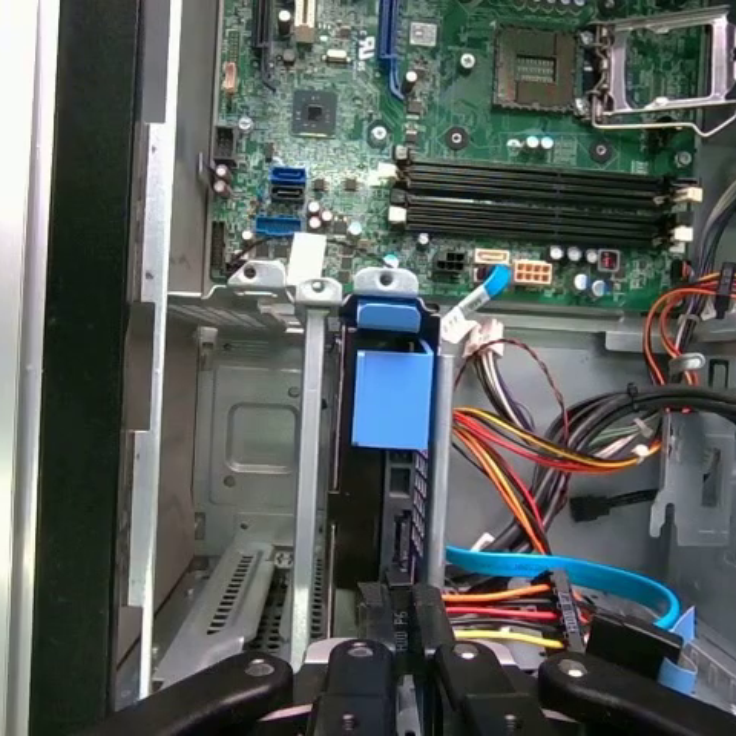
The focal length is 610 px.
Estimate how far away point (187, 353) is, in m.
0.291
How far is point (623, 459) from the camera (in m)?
0.264
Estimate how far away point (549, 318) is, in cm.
32.1
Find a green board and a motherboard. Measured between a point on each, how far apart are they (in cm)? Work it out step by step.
Green board: at (453, 98), depth ≈ 30.7 cm
Motherboard: at (419, 134), depth ≈ 30.6 cm
Difference across the image ≈ 2.5 cm
Depth difference = 30.7 - 30.6 = 0.1 cm
Total distance = √(difference across the image² + depth difference²) = √(2.5² + 0.1²) = 2.5 cm
